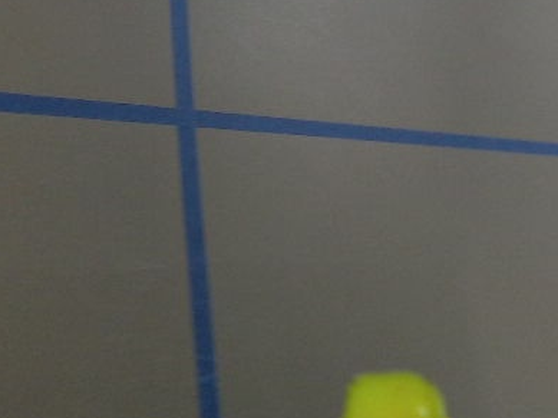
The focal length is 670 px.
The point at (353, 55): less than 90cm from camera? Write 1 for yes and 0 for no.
1
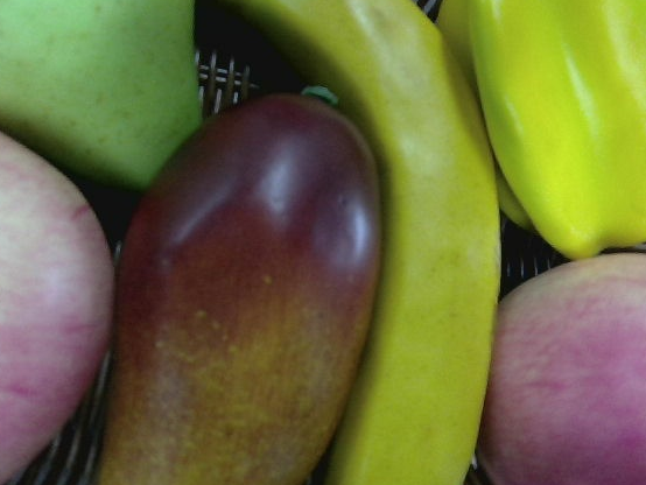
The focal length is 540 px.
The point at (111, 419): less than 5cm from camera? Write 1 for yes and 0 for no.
0
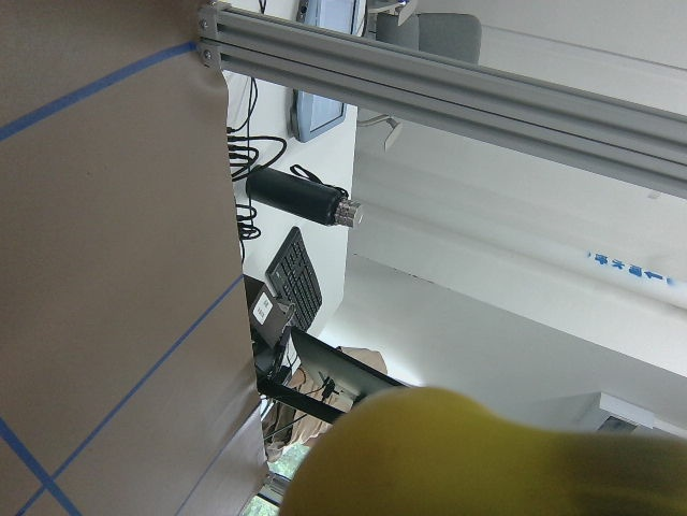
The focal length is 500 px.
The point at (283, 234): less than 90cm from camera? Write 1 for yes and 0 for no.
0
